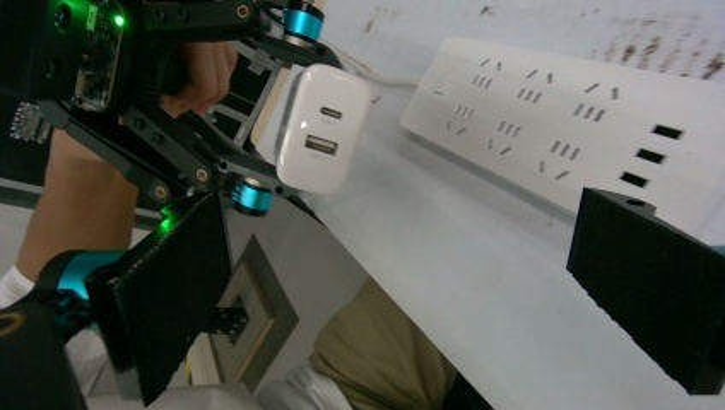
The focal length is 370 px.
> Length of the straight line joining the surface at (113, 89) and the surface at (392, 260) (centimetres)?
Around 23.9 centimetres, point to point.
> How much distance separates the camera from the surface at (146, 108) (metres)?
I'd say 0.162 metres.
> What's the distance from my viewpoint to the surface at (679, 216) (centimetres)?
The surface at (679, 216) sits about 17.4 centimetres away.
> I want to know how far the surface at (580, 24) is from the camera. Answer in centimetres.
About 26.4 centimetres from the camera.
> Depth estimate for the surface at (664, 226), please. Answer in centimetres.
7.2 centimetres from the camera.
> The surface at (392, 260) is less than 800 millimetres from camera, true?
yep
